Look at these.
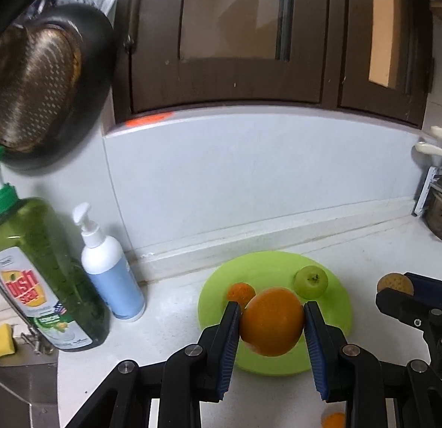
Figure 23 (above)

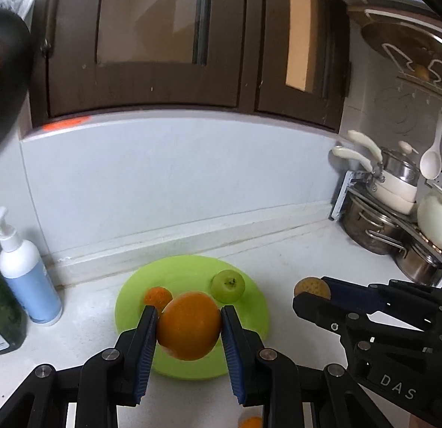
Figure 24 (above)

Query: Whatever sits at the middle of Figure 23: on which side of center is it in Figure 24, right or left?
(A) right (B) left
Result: (B) left
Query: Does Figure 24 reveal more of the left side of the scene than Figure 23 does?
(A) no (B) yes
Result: (A) no
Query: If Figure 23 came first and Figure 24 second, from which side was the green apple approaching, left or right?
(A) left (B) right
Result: (B) right
